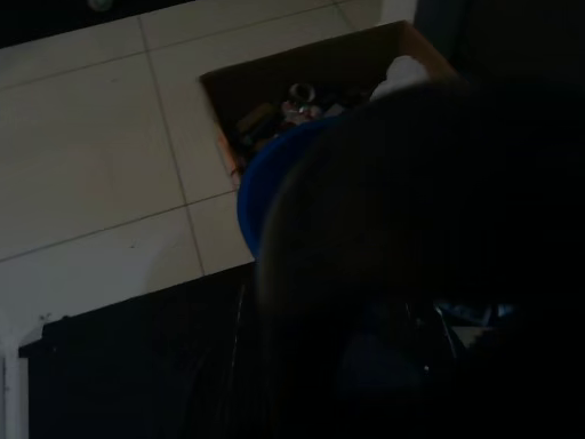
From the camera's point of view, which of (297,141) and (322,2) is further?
(322,2)

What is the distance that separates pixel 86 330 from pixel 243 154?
43.3cm

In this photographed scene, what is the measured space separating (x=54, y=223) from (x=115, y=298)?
0.756ft

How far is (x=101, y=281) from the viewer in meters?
0.84

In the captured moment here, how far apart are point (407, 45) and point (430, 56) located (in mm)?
71

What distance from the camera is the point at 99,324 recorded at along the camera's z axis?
2.584 feet

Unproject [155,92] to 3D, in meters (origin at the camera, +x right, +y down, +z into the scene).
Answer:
(-0.331, -0.308, 1.117)

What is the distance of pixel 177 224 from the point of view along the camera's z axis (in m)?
0.91

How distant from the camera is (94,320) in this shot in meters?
0.79

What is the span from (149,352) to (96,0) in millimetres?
1045

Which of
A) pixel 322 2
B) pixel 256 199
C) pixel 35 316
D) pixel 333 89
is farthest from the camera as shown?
pixel 322 2

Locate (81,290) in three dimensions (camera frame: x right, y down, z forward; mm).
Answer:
(-381, 129, 835)

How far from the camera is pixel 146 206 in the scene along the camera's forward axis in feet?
3.06

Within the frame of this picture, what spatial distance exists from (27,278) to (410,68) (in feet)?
2.75

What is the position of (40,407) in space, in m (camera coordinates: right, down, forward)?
(-0.392, 0.293, 0.719)

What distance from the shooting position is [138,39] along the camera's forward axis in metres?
1.24

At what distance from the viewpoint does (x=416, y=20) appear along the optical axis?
3.030 ft

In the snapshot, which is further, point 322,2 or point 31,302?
point 322,2

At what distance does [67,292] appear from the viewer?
2.739 ft

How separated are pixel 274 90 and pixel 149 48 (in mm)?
465

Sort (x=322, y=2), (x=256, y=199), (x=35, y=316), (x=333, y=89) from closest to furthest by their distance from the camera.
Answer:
(x=256, y=199) < (x=35, y=316) < (x=333, y=89) < (x=322, y=2)

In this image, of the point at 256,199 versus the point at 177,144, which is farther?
the point at 177,144

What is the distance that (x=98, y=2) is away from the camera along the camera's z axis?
4.251ft
